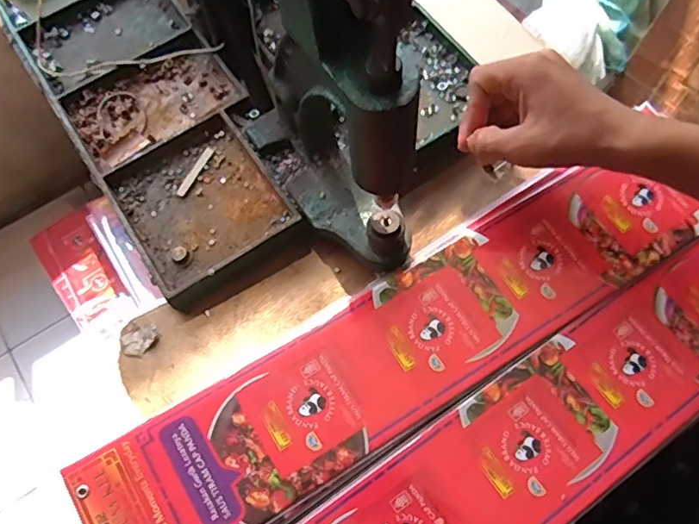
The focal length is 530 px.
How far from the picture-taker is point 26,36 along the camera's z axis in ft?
1.96

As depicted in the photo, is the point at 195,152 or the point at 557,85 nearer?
the point at 557,85

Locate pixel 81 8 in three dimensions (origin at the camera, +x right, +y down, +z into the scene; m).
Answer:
(-0.291, -0.273, 0.619)

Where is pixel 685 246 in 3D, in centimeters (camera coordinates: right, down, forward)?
(28.3, -1.2, 44.6)

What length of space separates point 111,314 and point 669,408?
1026mm

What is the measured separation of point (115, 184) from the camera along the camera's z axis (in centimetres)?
50.4

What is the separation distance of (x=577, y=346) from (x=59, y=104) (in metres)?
0.53

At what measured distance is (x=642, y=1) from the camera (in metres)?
1.41

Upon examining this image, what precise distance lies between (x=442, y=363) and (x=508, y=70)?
0.721 feet

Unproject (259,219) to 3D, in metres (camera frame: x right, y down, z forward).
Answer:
(-0.080, -0.036, 0.481)

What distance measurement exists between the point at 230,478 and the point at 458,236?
0.26 m

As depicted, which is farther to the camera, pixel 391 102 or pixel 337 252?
pixel 337 252

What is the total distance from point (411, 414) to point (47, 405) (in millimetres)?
1104

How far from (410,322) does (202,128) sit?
272 millimetres

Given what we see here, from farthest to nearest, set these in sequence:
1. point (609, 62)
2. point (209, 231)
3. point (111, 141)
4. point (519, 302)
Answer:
point (609, 62), point (111, 141), point (209, 231), point (519, 302)

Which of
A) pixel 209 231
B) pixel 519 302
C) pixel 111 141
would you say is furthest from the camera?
pixel 111 141

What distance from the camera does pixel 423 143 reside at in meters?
0.50

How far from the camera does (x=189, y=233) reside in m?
0.48

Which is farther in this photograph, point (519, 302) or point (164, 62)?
point (164, 62)

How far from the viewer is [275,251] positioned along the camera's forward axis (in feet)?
1.57

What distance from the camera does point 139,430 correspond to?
0.38m

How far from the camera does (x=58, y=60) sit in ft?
1.94

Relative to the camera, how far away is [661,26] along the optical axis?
4.266 ft
